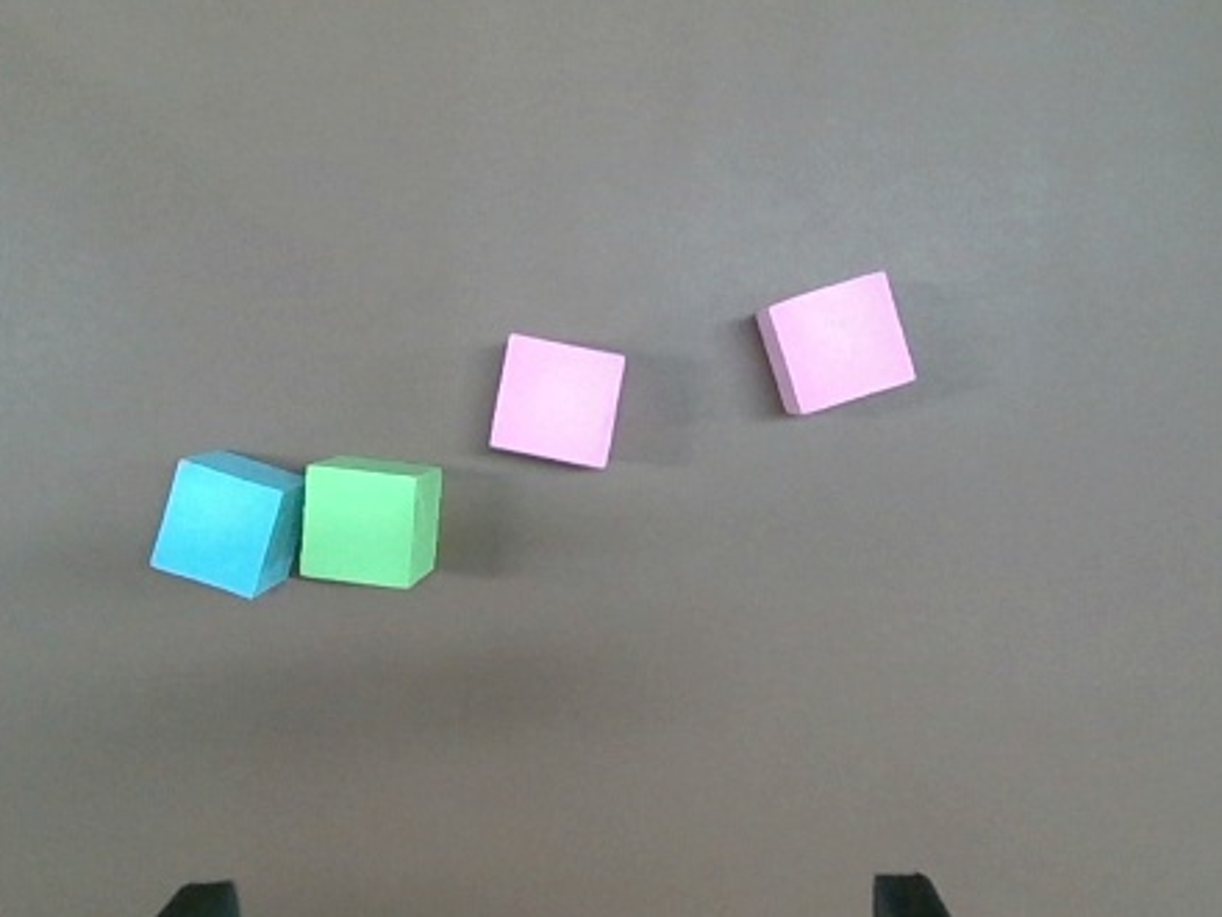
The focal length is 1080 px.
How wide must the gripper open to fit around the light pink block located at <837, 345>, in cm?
6.8 centimeters
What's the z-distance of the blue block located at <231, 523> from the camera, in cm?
56.7 centimeters
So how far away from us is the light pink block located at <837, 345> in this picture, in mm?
554 millimeters
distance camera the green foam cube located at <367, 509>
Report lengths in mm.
562 millimeters
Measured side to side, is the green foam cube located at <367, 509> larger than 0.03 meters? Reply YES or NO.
YES
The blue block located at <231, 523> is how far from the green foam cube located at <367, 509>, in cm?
7.4 centimeters
